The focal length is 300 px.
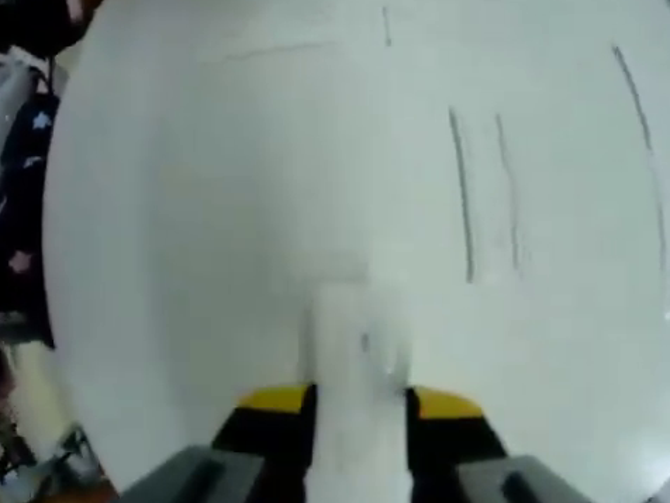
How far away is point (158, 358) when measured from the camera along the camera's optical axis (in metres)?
0.160

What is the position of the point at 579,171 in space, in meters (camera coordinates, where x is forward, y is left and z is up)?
(0.148, -0.168, 0.056)

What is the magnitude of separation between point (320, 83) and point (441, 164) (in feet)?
0.280

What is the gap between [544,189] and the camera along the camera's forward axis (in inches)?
5.90

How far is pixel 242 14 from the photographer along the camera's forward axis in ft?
0.524

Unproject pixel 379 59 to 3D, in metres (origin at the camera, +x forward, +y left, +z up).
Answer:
(0.155, -0.026, 0.119)

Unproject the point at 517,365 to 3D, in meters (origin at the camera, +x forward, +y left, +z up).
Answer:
(0.151, -0.113, -0.073)

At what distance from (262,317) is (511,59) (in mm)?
237

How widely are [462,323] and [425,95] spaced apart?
0.136 m

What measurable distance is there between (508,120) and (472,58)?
50 millimetres

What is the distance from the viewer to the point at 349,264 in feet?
0.496

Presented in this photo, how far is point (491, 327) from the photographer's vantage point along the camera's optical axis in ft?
0.498

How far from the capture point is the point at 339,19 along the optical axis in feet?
0.512

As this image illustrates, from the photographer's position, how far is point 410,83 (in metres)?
0.154

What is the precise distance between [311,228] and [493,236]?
4.01 inches

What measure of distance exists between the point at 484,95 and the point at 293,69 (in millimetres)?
122

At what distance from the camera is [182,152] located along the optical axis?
0.159m

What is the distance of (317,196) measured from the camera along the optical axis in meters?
0.153
